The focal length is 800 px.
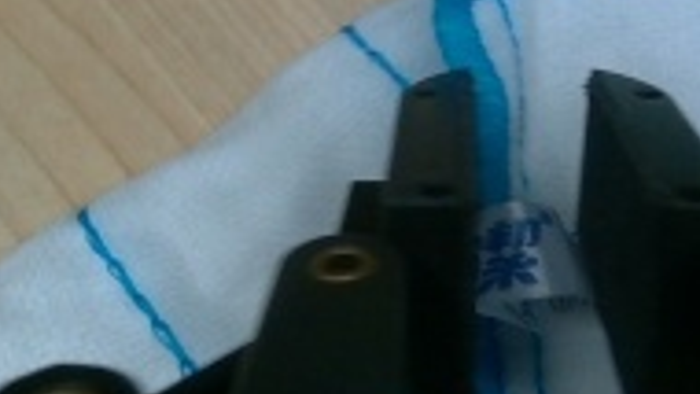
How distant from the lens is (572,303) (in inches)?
3.69

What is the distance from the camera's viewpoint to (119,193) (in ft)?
0.338

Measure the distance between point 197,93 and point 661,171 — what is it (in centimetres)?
7.9

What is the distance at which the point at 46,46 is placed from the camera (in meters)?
0.134

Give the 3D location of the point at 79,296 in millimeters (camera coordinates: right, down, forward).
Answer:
(-29, 11, 94)

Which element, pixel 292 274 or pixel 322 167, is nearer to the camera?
pixel 292 274

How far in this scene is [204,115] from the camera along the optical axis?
12.9cm

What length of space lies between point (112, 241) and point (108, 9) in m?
0.056

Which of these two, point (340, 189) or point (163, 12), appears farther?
point (163, 12)

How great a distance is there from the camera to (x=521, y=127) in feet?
0.357

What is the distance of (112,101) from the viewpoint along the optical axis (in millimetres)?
130

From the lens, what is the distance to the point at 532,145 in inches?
4.23

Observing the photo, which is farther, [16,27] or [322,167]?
[16,27]

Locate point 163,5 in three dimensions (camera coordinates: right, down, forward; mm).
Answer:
(-31, -32, 137)

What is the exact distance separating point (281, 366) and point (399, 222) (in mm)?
19

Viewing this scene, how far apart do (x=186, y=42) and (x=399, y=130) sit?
0.061 metres

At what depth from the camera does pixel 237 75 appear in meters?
0.132
